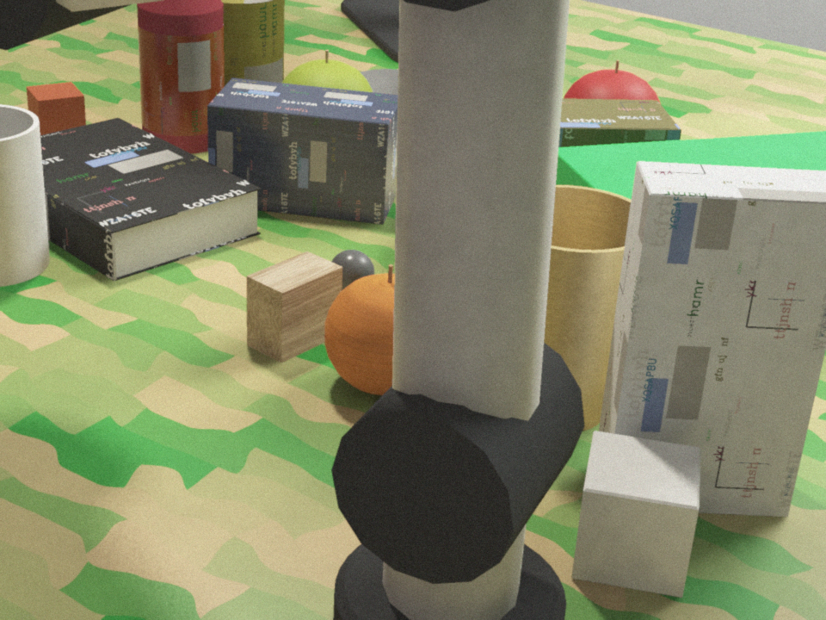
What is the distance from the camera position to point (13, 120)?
85.8 cm

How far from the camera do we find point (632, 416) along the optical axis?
64.3cm

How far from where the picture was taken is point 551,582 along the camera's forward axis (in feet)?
1.841

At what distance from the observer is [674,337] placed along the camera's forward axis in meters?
0.623

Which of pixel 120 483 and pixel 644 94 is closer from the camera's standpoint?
pixel 120 483

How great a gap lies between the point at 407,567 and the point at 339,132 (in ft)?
1.573

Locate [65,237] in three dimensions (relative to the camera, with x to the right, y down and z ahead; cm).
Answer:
(-22.9, -4.8, 88.8)

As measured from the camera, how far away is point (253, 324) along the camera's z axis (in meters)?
0.785

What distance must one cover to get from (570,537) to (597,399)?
0.331 ft

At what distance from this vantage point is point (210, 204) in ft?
2.926

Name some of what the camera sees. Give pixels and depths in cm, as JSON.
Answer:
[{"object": "cube", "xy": [637, 514], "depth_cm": 59.5}, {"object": "box", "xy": [308, 147], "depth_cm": 94.1}]

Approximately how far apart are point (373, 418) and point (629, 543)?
174 millimetres

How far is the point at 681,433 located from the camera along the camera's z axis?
648mm

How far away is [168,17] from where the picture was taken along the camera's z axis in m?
1.008

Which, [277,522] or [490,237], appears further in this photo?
[277,522]

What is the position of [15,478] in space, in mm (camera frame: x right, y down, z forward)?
(-197, 83, 665)

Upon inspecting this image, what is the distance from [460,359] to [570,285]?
21.0 centimetres

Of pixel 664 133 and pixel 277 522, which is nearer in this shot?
pixel 277 522
